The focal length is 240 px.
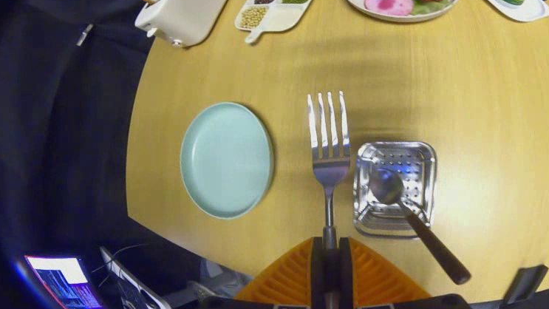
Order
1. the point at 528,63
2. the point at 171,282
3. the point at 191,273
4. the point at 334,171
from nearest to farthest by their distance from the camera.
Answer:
the point at 334,171, the point at 528,63, the point at 171,282, the point at 191,273

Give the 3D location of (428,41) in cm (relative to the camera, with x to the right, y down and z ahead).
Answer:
(21.0, -18.8, 25.8)

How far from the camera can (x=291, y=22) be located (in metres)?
0.37

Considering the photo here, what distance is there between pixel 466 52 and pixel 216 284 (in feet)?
5.79

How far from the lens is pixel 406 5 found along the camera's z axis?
0.26m

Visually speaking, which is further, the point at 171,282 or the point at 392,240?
the point at 171,282

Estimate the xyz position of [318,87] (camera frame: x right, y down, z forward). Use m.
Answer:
(0.062, -0.115, 0.345)

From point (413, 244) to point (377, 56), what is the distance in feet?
1.02

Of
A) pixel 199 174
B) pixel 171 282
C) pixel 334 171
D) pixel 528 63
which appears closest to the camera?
pixel 334 171

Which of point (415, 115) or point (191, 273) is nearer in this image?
point (415, 115)

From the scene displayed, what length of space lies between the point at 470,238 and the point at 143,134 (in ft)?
2.41

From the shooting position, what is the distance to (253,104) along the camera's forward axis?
40.4 centimetres

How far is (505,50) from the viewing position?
194 mm

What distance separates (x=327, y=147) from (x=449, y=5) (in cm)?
33.2

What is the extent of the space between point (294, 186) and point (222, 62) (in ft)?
1.03

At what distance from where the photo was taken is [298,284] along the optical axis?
88 millimetres

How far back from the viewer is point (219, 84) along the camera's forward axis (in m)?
0.45

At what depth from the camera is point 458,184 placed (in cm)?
23.9

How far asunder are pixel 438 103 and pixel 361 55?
138mm

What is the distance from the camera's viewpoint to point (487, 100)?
21.8 centimetres

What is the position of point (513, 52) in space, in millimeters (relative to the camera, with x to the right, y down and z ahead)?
(329, -174, 186)

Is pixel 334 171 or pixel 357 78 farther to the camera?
pixel 357 78

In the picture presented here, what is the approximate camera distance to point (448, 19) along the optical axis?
0.780 feet
